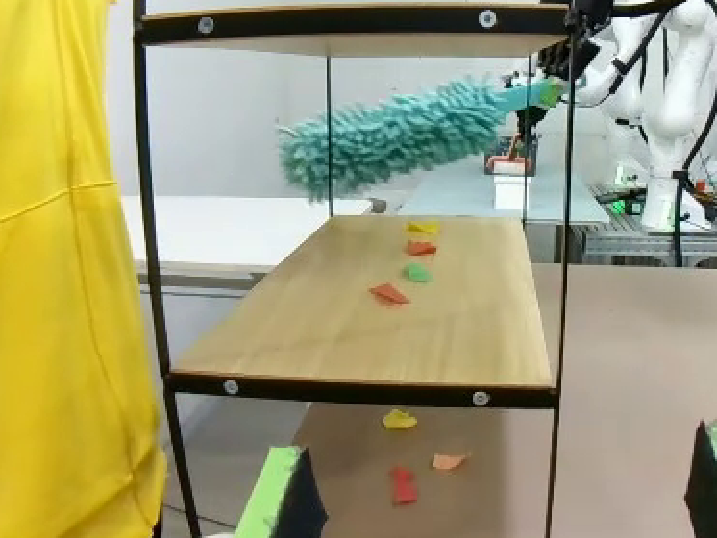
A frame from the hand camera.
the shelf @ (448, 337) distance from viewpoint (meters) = 0.39
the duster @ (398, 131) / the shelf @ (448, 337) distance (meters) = 0.44
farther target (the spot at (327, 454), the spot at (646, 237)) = spot at (646, 237)
